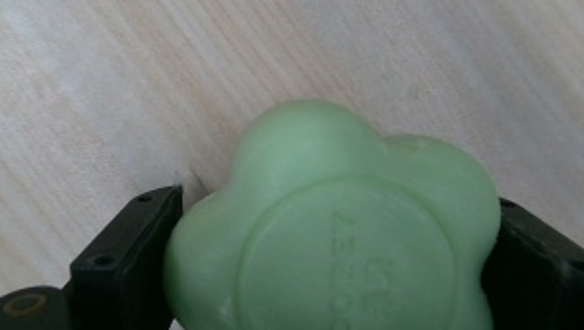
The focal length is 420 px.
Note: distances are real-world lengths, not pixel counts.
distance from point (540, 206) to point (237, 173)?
approx. 8.2 cm

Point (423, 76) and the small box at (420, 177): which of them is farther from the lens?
no small box in this image

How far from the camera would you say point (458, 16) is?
approx. 10.6 cm

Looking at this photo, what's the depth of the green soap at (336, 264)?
approx. 6.9 cm

